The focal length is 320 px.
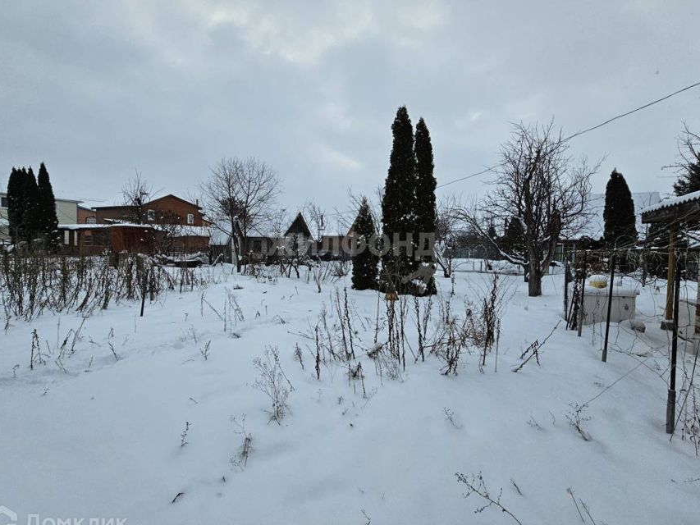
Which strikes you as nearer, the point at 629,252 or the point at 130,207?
the point at 629,252

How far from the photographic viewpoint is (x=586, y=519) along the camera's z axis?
5.92ft

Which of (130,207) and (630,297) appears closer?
(630,297)

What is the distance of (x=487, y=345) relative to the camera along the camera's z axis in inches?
157

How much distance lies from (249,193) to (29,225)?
50.2 feet

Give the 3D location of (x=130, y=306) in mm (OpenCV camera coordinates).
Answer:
(-4011, 804, 5945)

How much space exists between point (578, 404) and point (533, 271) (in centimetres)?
792

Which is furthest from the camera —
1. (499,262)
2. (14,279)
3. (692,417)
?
(499,262)

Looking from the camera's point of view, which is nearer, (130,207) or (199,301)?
(199,301)

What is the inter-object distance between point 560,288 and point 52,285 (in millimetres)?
14851

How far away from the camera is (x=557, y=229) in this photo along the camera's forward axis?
977 cm

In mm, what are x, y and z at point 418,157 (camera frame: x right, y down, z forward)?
(2127, -3286, 10056)

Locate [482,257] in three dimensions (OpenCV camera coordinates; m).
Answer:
(10.91, -0.37, 26.43)

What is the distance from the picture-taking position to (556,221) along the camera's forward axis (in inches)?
381

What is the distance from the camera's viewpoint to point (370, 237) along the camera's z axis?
1063 centimetres

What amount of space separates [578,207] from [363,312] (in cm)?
967

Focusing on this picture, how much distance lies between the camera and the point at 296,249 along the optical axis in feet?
41.6

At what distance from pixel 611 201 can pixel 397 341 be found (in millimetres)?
21808

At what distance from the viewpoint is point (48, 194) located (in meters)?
23.7

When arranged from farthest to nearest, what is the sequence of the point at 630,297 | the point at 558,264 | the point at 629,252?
the point at 558,264, the point at 630,297, the point at 629,252

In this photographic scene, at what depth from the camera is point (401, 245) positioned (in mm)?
9732

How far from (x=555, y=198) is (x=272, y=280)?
9177 mm

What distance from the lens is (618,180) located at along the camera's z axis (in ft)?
61.0
